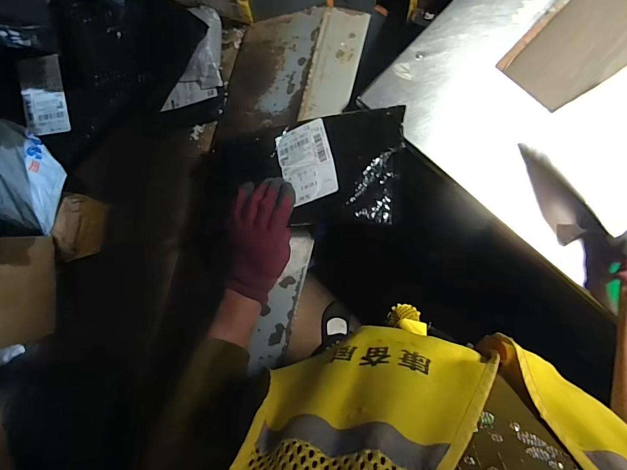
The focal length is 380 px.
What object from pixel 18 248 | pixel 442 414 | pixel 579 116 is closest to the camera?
pixel 442 414

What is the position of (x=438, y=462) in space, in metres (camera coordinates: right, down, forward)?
(0.079, 0.145, 0.242)

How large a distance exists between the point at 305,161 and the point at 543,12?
38.9cm

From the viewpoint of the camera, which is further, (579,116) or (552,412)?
(579,116)

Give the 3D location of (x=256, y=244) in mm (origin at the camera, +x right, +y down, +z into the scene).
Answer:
(-71, 12, 478)

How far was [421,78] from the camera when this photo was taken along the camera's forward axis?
1.723ft

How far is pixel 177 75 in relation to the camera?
657 mm

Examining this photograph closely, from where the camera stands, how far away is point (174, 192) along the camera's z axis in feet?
2.22

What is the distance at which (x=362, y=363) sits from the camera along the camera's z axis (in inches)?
13.20

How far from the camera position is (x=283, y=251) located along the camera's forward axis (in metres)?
0.49

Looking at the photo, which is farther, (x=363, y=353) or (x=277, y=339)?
(x=277, y=339)

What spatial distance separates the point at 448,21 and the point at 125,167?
0.56 m

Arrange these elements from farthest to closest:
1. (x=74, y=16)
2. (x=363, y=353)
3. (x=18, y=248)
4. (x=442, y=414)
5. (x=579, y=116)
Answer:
(x=74, y=16)
(x=18, y=248)
(x=579, y=116)
(x=363, y=353)
(x=442, y=414)

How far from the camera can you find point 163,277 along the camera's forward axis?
65.2cm

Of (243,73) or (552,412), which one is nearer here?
(552,412)

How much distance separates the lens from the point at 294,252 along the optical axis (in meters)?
0.55

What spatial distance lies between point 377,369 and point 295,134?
1.125ft

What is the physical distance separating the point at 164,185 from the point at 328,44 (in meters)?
0.36

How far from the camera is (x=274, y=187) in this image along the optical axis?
0.48 m

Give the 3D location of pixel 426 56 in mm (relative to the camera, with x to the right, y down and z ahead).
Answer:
(156, -247, 527)

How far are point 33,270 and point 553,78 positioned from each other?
805mm

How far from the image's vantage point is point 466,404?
0.28 m

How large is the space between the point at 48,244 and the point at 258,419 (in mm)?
480
